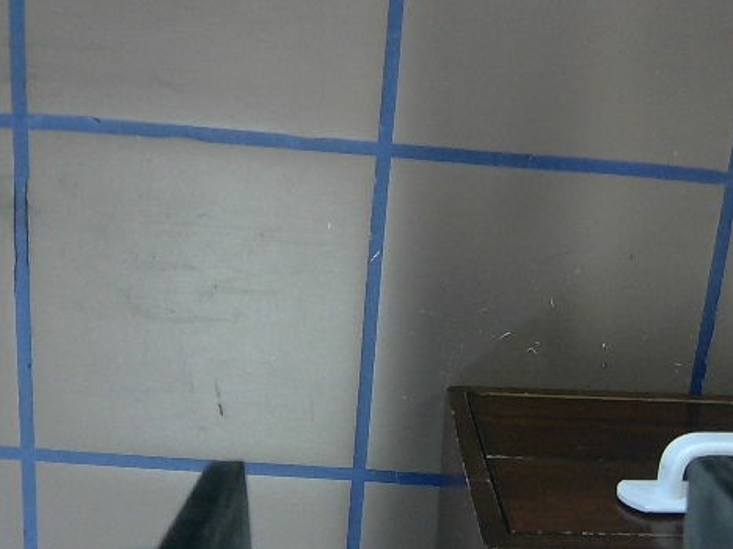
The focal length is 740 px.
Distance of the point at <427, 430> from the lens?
52.8 centimetres
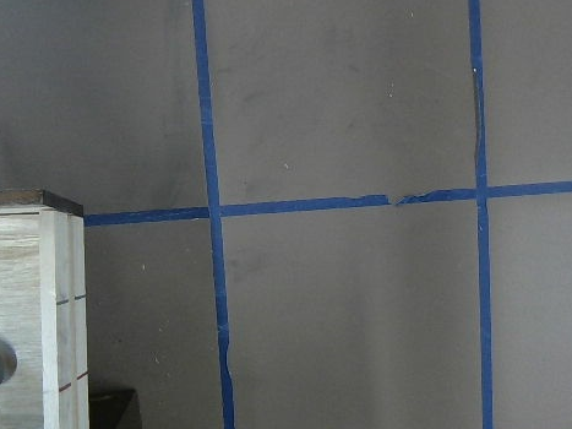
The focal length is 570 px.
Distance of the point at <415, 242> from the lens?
51.3 centimetres
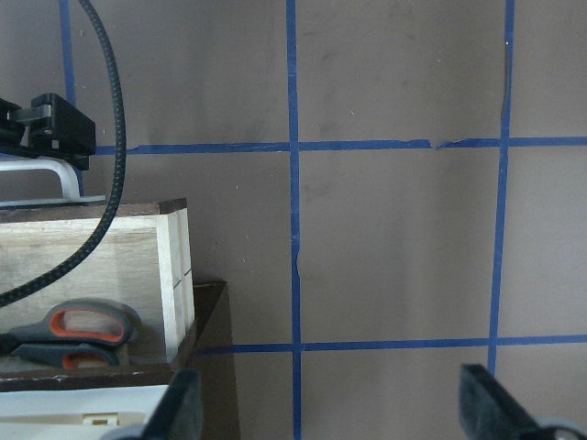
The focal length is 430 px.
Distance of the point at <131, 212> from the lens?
34.2 centimetres
